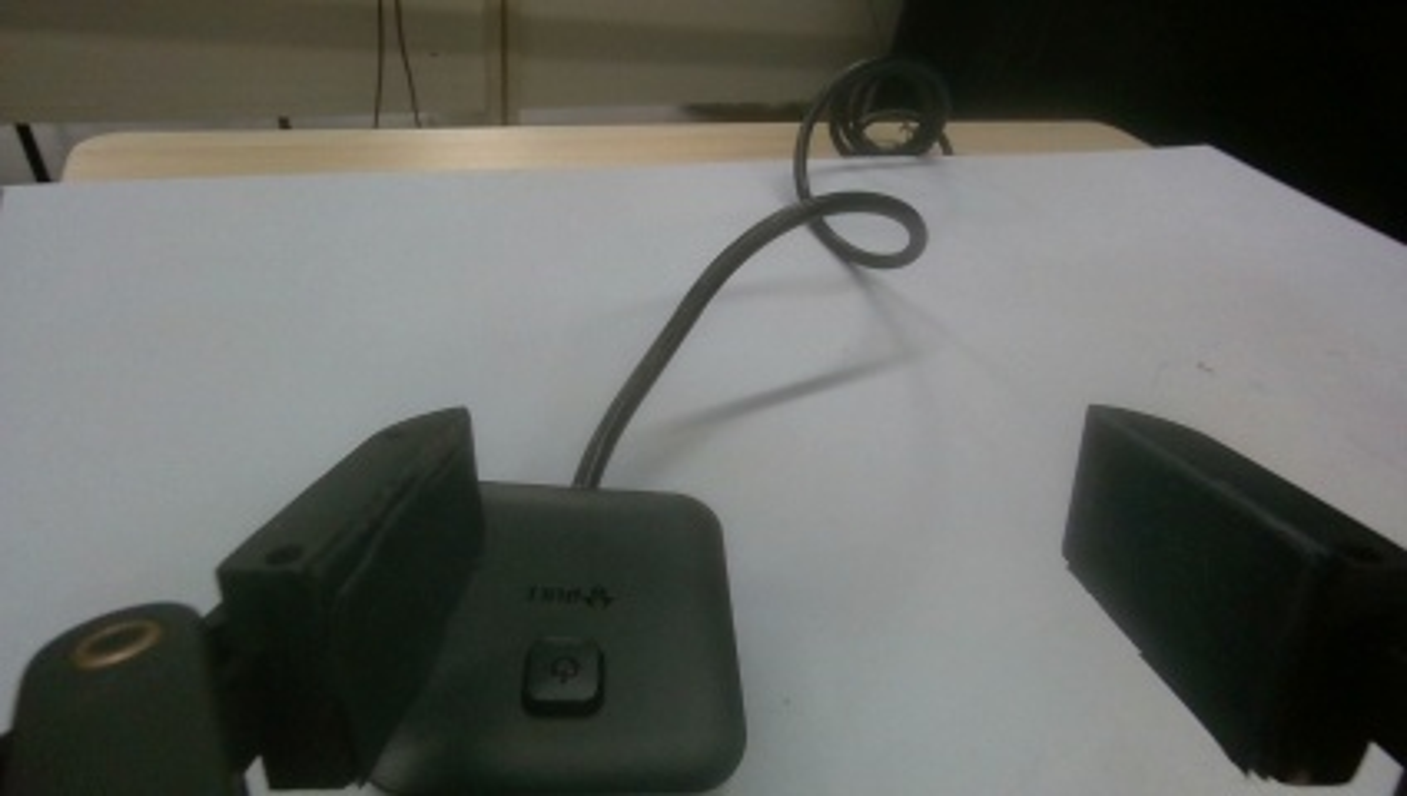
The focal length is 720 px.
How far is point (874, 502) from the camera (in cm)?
24.2
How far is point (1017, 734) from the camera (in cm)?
18.9
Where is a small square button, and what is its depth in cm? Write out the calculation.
Position in the image: (565, 678)
Edge pixels: (525, 678), (602, 678)
Size in the image = 602 - 525 = 77 px
True size ~ 1.2 cm
Depth = focal length * true size / size in the image = 720 * 1.2 / 77 = 11.2 cm
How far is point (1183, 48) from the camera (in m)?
0.972
